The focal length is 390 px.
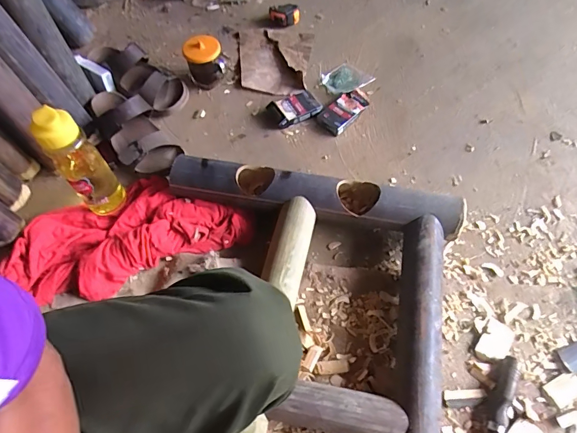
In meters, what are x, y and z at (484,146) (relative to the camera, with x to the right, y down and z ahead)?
(0.398, -0.141, 0.788)

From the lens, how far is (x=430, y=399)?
493 millimetres

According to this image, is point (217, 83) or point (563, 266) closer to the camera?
point (563, 266)

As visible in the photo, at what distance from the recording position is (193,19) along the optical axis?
964 mm

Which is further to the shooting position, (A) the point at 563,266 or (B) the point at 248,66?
(B) the point at 248,66

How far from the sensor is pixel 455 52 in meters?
0.909

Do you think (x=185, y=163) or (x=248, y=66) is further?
(x=248, y=66)

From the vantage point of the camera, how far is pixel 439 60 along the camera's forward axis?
90.1 centimetres

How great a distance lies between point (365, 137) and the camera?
800 mm

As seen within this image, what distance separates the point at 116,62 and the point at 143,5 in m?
0.273

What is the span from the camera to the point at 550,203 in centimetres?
71.9

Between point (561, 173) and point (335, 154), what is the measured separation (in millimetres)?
436

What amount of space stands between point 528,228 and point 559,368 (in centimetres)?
24.0

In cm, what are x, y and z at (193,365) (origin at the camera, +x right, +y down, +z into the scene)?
(-7.2, 11.3, 29.3)

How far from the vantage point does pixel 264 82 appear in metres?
0.863

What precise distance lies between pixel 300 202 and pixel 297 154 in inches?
7.04

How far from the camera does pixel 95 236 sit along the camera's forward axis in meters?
0.661

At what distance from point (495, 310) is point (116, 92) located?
0.824 meters

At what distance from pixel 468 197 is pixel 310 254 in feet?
1.075

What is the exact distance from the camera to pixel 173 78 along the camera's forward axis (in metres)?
0.825

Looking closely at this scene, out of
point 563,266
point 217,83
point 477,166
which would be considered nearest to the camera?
point 563,266

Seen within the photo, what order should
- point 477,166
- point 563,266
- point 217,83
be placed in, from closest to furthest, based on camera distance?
point 563,266
point 477,166
point 217,83

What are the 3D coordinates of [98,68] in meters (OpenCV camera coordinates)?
(-0.389, -0.304, 0.797)
